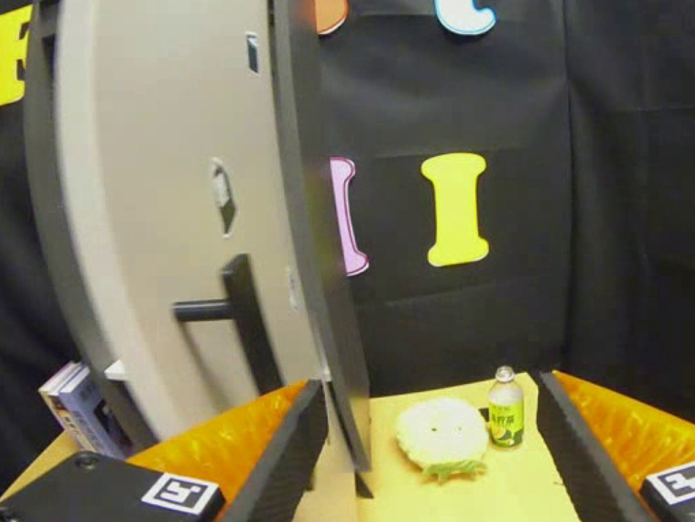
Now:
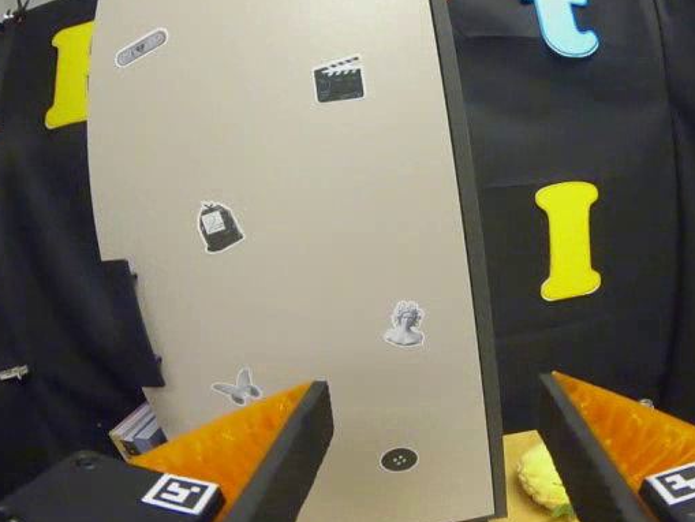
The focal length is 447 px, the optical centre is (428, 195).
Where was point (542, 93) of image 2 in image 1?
[435, 69]
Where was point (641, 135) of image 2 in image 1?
[534, 111]
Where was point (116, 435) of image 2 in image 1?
[45, 391]
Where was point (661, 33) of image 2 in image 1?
[566, 11]
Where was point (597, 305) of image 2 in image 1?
[486, 271]
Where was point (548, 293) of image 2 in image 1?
[435, 258]
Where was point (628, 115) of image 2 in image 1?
[523, 91]
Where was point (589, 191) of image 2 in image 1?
[477, 163]
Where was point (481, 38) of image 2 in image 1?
[376, 17]
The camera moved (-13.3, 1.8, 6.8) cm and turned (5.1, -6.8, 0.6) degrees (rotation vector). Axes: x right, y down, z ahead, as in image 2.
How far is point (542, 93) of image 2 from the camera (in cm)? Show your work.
Same point in image 1: (435, 69)
Lens distortion: too large to triangulate
Depth ≈ 104.2 cm
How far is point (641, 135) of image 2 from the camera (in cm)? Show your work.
Same point in image 1: (534, 111)
Lens distortion: too large to triangulate
Depth ≈ 105.9 cm
